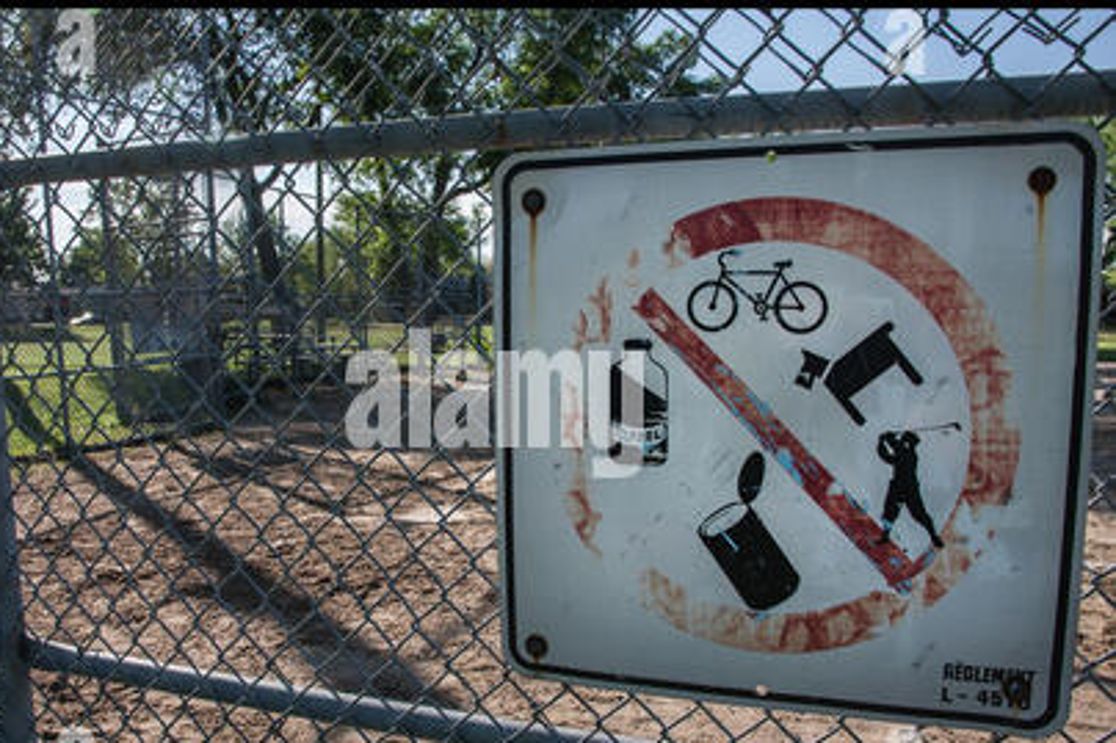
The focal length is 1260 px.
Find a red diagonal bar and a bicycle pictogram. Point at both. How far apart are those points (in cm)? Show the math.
Red diagonal bar: at (780, 443), depth: about 118.9 cm
Bicycle pictogram: at (772, 302), depth: about 117.9 cm
Offset in the image plane: about 13.2 cm
Depth offset = 118.9 - 117.9 = 1.0 cm
Total distance = sqrt(offset in the image plane^2 + depth offset^2) = sqrt(13.2^2 + 1.0^2) = 13.2 cm
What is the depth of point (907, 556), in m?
1.161
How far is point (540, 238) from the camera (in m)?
1.261
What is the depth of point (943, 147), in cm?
111.9
